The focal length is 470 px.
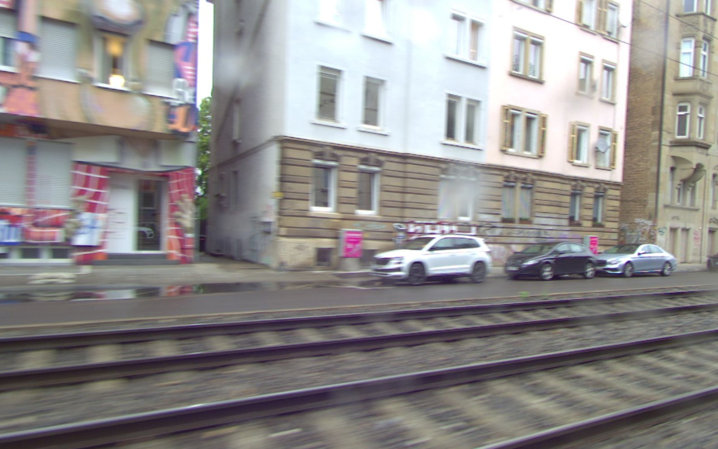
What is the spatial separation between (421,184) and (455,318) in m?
11.6

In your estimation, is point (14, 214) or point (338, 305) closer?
point (338, 305)

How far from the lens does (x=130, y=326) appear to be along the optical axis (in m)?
6.83

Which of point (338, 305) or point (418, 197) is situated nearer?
point (338, 305)

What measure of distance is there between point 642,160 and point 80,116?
2889cm

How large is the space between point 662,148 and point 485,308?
25.2 meters

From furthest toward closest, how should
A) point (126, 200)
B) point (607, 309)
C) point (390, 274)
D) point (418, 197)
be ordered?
point (418, 197) > point (126, 200) > point (390, 274) > point (607, 309)

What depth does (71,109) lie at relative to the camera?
14629 mm

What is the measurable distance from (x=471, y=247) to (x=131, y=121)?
11.7m

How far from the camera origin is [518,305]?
30.8 feet

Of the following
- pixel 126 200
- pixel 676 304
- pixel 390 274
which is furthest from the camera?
pixel 126 200

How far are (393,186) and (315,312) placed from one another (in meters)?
11.4

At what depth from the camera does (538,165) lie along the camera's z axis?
74.1 feet

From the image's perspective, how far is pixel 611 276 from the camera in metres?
17.4

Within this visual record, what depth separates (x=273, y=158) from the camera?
1750 cm

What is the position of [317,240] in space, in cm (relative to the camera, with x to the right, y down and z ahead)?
(-152, 58, 1728)

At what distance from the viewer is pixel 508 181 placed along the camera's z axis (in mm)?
22036

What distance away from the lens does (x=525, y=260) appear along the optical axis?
1739 centimetres

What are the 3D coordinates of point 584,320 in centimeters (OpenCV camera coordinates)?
(392, 160, 808)

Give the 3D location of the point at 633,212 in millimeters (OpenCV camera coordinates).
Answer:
(16808, -691, 28590)

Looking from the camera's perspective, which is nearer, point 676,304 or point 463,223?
point 676,304

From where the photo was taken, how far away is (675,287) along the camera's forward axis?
12.3 m

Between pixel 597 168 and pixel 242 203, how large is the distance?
60.4ft
